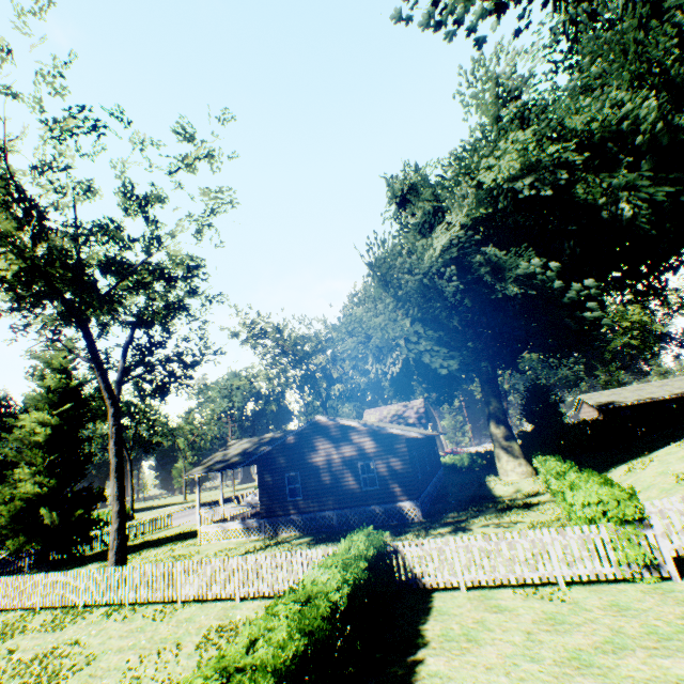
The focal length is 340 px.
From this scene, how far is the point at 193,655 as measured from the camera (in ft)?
28.5

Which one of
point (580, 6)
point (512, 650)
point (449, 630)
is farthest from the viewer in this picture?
point (580, 6)

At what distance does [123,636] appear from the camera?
1052 cm

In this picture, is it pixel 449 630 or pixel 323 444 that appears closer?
pixel 449 630

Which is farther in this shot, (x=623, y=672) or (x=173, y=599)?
(x=173, y=599)

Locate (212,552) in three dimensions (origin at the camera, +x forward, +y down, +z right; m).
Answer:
(20.03, 12.30, -7.61)

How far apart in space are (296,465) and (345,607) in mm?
15631

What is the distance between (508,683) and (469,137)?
962 inches

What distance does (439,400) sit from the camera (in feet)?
108

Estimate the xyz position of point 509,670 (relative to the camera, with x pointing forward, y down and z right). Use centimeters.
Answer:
(626, 602, 306)

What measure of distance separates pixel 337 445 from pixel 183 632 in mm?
12353

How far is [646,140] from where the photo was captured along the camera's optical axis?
1642cm

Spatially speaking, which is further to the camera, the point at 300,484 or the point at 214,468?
the point at 214,468

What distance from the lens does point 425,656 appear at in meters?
7.07

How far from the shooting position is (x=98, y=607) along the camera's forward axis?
13.5 m

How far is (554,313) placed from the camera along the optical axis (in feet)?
60.6

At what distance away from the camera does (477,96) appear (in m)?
20.5

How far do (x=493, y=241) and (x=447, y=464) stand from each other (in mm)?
29609

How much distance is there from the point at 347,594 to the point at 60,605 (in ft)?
48.2

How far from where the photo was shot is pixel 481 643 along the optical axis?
283 inches

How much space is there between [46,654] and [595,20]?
4140 cm

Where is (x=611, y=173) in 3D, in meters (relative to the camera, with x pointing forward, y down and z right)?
(20.08, -9.88, 15.84)

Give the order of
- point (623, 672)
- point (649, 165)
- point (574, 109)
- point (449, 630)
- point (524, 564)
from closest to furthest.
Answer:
point (623, 672), point (449, 630), point (524, 564), point (649, 165), point (574, 109)
